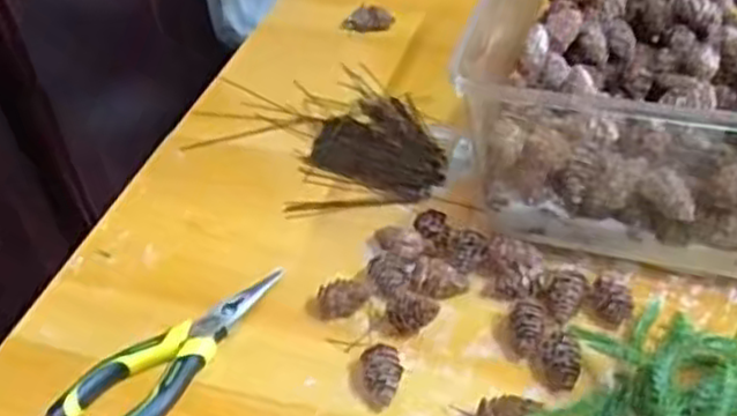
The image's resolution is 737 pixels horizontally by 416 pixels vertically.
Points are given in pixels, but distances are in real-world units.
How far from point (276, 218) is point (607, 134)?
0.233m

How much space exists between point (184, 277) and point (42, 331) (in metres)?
0.095

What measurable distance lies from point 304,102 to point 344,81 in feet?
0.142

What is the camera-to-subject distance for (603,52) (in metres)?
0.619

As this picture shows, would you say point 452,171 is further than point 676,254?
Yes

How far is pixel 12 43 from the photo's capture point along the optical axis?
0.866m

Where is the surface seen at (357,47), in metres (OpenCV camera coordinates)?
(-0.010, -0.143, 0.751)

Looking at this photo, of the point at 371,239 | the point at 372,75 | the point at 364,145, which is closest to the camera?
the point at 371,239

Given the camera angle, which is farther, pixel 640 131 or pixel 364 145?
pixel 364 145

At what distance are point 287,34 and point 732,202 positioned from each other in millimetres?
437

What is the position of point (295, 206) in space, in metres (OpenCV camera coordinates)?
(-0.053, -0.001, 0.603)

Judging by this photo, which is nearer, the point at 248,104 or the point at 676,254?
the point at 676,254

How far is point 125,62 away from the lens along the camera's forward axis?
102.7 cm

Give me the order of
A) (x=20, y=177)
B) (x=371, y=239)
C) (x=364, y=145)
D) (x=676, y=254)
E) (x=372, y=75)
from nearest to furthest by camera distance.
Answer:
(x=676, y=254)
(x=371, y=239)
(x=364, y=145)
(x=372, y=75)
(x=20, y=177)

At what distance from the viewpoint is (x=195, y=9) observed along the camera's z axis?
113.4 cm

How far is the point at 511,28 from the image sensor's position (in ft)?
1.938

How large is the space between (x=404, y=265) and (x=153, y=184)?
0.715ft

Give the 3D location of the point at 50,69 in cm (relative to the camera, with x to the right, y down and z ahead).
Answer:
(-34.7, -15.0, 90.9)

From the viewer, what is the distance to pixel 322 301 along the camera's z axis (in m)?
0.518

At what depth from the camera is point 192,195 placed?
0.618 meters

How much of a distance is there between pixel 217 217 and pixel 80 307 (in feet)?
0.381

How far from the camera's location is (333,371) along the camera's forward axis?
500 mm

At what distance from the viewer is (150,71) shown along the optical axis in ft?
3.525
